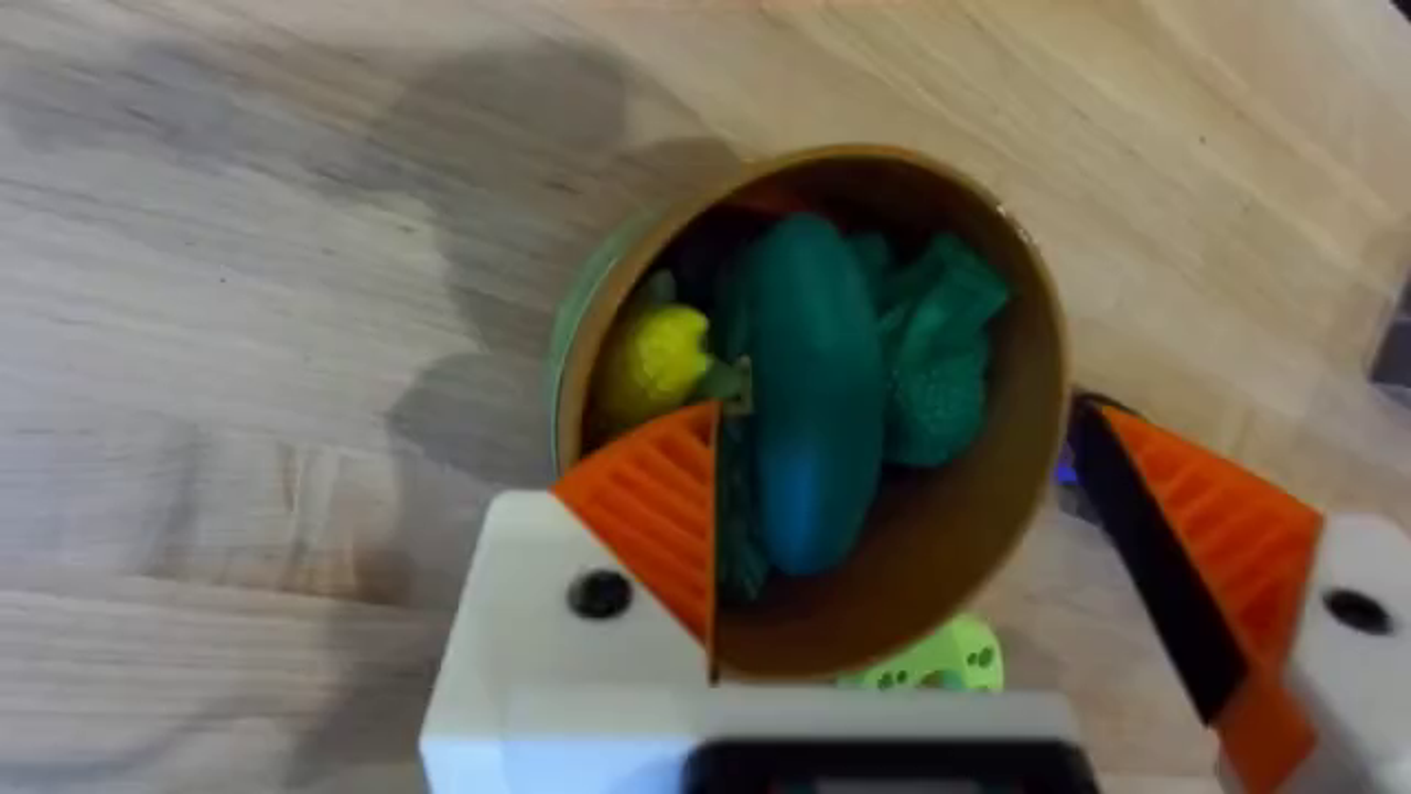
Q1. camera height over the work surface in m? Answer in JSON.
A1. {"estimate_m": 0.260}

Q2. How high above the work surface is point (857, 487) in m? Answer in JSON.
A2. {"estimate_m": 0.111}

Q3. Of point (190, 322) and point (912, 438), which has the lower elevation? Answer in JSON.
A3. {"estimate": "point (190, 322)"}

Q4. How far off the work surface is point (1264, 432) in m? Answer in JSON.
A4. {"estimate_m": 0.000}

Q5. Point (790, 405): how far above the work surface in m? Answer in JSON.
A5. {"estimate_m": 0.105}

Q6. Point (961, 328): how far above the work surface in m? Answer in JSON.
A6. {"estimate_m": 0.099}

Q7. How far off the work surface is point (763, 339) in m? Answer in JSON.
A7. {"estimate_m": 0.094}

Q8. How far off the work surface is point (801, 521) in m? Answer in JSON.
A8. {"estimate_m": 0.109}

